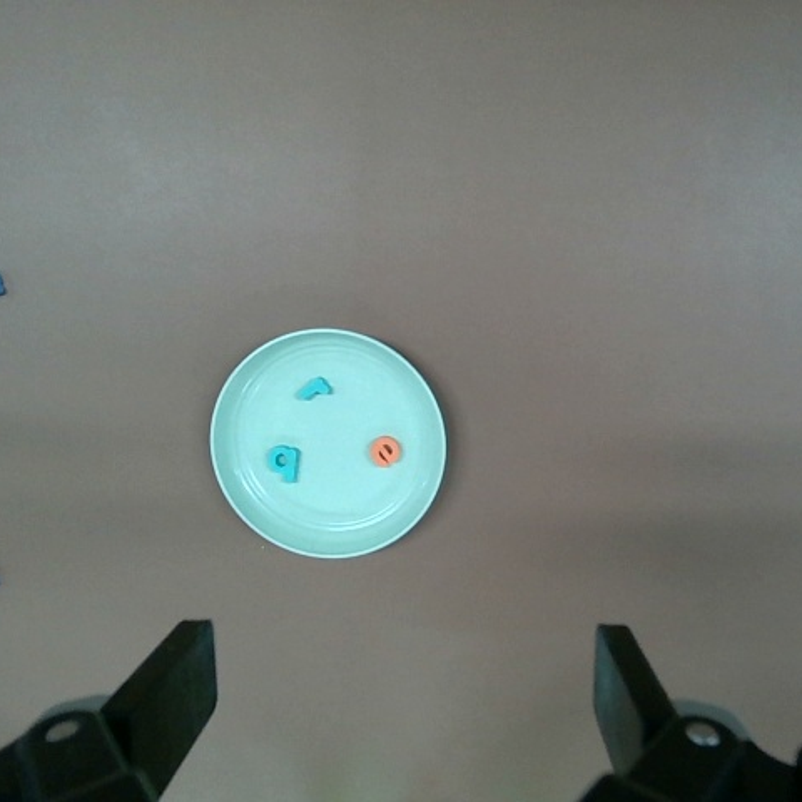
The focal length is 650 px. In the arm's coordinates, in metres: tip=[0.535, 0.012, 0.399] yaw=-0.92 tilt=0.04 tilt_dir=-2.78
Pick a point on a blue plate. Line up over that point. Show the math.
Blue plate: pixel (306, 405)
Spot straight below the gripper: (442, 399)
Gap right in the image ≈ -0.117 m
Gap up in the image ≈ -0.004 m
Image right, in the arm's axes = (cos(yaw), sin(yaw)) = (cos(-0.92), sin(-0.92)) = (0.606, -0.796)
Image up, in the arm's axes = (-sin(yaw), cos(yaw)) = (0.796, 0.606)
Move = gap right · image right + gap up · image up = -0.117 · (0.606, -0.796) + (-0.004) · (0.796, 0.606) = (-0.074, 0.091) m
Target = tip + move = (0.535, 0.012) + (-0.074, 0.091) = (0.461, 0.103) m
Distance to move = √((-0.074)² + 0.091²) = 0.117 m
Lined up already (within 0.02 m)? 0.117 ≥ 0.02, so no
